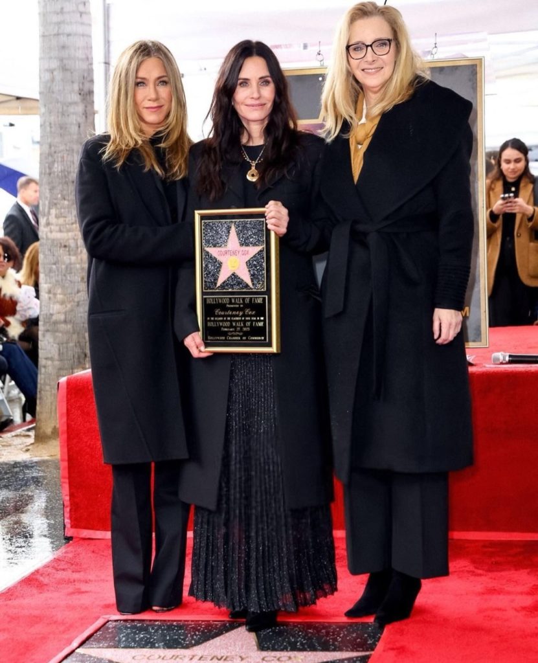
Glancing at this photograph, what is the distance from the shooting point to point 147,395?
10.9 feet

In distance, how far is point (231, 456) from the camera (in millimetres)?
3197

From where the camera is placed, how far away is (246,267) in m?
3.05

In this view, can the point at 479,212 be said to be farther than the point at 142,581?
Yes

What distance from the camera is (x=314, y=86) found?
462 centimetres

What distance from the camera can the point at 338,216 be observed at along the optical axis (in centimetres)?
317

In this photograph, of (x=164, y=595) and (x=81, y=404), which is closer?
(x=164, y=595)

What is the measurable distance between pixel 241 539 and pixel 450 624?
0.74 meters

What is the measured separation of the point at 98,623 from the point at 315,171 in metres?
1.66

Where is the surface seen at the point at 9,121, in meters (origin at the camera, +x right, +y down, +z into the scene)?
(-3.55, -2.87, 13.70)

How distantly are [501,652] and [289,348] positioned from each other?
3.65ft

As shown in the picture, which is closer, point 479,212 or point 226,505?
point 226,505

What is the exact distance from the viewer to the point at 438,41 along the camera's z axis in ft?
17.0

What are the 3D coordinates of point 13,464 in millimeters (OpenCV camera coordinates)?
(-1592, 830, 6258)

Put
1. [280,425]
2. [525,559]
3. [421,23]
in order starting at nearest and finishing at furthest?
[280,425] → [525,559] → [421,23]

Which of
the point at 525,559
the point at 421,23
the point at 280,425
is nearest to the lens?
the point at 280,425

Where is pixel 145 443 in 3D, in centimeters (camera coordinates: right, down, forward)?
(-41, 37, 332)

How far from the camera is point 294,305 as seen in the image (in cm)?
314

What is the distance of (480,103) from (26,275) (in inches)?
195

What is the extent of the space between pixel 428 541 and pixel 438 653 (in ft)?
1.11

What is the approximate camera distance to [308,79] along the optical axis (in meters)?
4.64

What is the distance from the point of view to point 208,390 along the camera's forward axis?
3.20 m

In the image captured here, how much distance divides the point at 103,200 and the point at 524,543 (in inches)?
88.7
